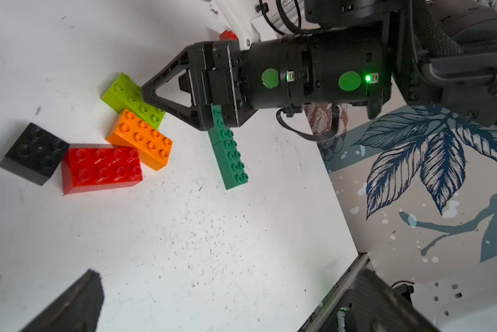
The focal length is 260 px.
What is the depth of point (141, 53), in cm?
34.8
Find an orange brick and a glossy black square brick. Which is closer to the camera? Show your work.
Orange brick: at (131, 133), depth ≈ 26.5 cm
Glossy black square brick: at (33, 157), depth ≈ 19.1 cm
Compare the depths: 19.1 < 26.5
Closer to the camera: glossy black square brick
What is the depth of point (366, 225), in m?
0.718
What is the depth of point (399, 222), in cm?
66.7
